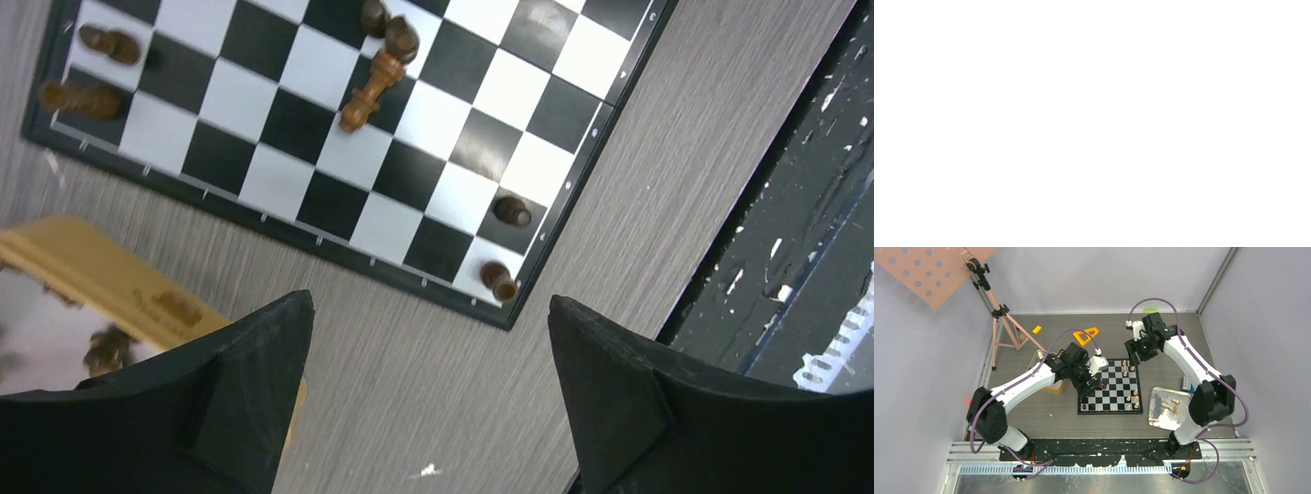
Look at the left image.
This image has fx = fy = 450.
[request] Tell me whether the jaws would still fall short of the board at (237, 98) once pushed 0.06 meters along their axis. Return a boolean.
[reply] true
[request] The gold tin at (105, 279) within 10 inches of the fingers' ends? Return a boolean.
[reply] true
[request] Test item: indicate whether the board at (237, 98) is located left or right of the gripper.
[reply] The board at (237, 98) is positioned to the gripper's left.
